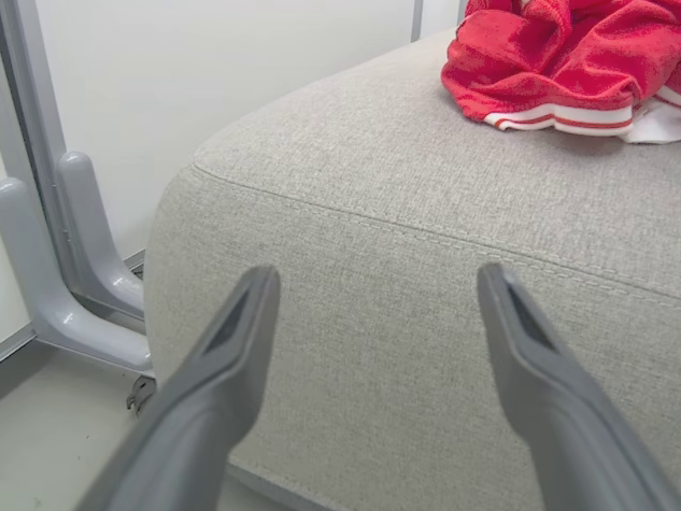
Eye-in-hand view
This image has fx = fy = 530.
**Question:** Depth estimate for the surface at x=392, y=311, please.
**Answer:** The depth is 28.2 cm.

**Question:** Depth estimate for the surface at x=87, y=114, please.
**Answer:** The depth is 60.8 cm.

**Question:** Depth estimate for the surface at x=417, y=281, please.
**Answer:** The depth is 27.4 cm.

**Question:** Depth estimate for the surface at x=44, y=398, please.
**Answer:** The depth is 62.0 cm.

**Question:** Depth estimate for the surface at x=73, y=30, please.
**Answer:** The depth is 56.2 cm.

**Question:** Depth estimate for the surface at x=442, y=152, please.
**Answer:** The depth is 31.7 cm.

